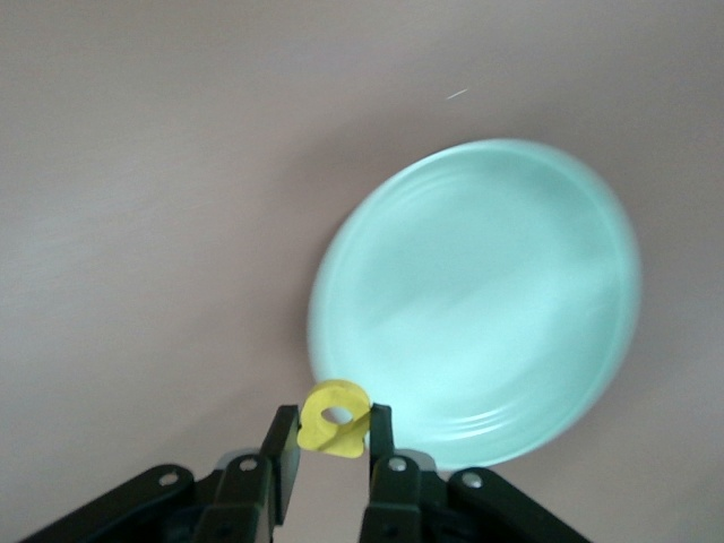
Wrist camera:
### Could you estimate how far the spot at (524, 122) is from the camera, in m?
Depth: 0.261 metres.

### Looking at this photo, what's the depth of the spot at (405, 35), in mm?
It's 237 millimetres away.

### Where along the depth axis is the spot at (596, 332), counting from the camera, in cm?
28.5 centimetres from the camera.

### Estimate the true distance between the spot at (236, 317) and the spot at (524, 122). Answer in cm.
I'd say 20.5 centimetres.

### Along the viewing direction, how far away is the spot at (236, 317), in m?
The spot at (236, 317) sits about 0.253 metres away.

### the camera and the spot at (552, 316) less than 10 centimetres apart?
no

